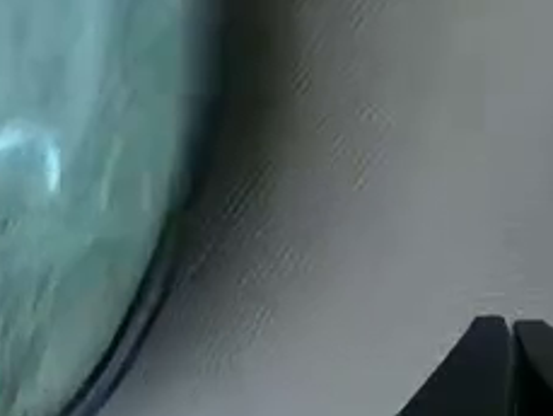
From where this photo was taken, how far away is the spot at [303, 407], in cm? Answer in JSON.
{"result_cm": 15.3}
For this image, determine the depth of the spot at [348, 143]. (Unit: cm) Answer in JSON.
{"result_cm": 14.2}
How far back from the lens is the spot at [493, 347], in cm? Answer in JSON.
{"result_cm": 9.0}
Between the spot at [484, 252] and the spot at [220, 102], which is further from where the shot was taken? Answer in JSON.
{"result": "spot at [220, 102]"}
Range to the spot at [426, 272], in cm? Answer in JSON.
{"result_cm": 13.7}
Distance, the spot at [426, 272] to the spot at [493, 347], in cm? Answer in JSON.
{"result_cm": 4.7}
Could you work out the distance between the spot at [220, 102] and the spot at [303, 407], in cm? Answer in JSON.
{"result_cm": 6.0}
